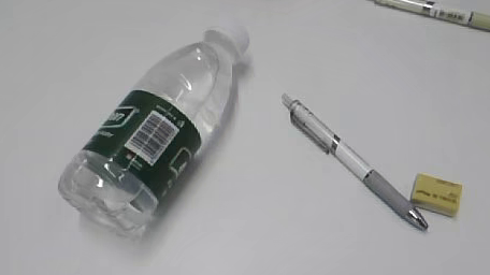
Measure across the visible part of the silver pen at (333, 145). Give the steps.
True size ≈ 14.6 cm
Edge pixels: (283, 100), (426, 229)
Size in pixels = sqrt((426 - 283)^2 + (229 - 100)^2) = 193 px
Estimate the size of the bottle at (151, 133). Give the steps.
True size ≈ 17.5 cm
Edge pixels: (91, 217), (233, 23)
Size in pixels = sqrt((233 - 91)^2 + (217 - 23)^2) = 240 px
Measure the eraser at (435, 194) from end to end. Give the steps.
True size ≈ 3.2 cm
Edge pixels: (412, 188), (459, 201)
Size in pixels = sqrt((459 - 412)^2 + (201 - 188)^2) = 49 px
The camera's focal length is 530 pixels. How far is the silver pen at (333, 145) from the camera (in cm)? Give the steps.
Distance = focal length * true size / size in pixels = 530 * 14.6 / 193 = 40.1 cm
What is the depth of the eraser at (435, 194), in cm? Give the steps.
Distance = focal length * true size / size in pixels = 530 * 3.2 / 49 = 34.6 cm
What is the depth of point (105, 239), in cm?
35.7
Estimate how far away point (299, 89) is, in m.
0.422
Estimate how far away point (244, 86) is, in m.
0.421
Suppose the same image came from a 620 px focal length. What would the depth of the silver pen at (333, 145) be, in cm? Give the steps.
Distance = focal length * true size / size in pixels = 620 * 14.6 / 193 = 46.9 cm
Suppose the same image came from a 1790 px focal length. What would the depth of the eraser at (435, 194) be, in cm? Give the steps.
Distance = focal length * true size / size in pixels = 1790 * 3.2 / 49 = 116.9 cm
